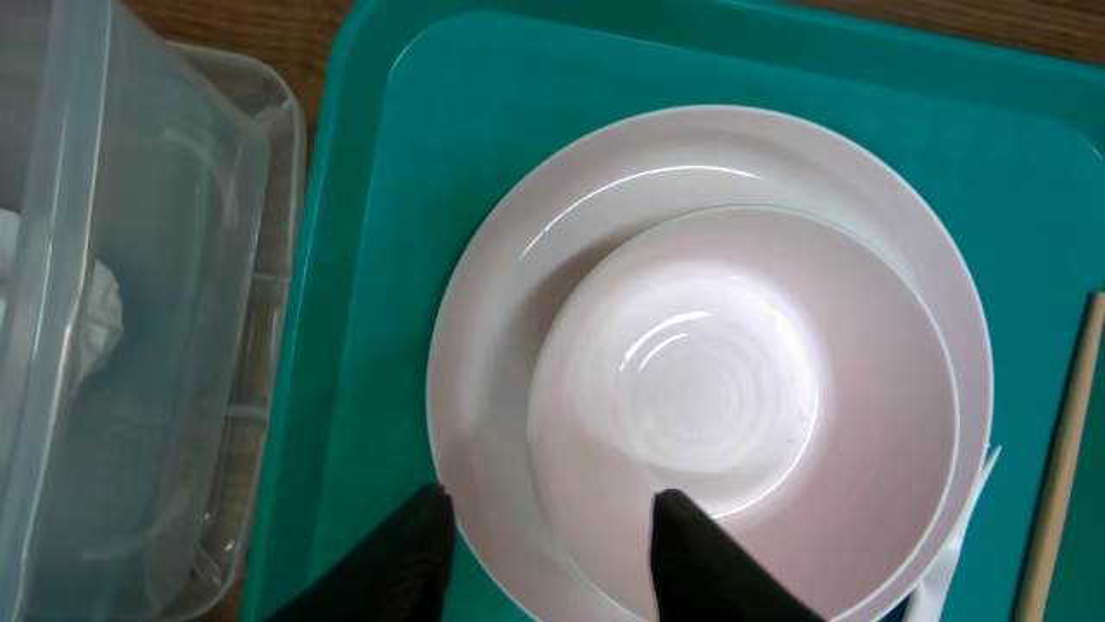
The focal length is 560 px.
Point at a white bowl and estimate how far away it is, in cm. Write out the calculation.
Location: (746, 379)
Edges: (529, 412), (957, 412)
Apparent span = 957 − 529 = 428 px
Real span ≈ 14.0 cm
Distance = focal length × real span / apparent span = 560 × 14.0 / 428 = 18.3 cm
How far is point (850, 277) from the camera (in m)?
0.181
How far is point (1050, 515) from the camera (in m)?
0.206
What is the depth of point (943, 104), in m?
0.204
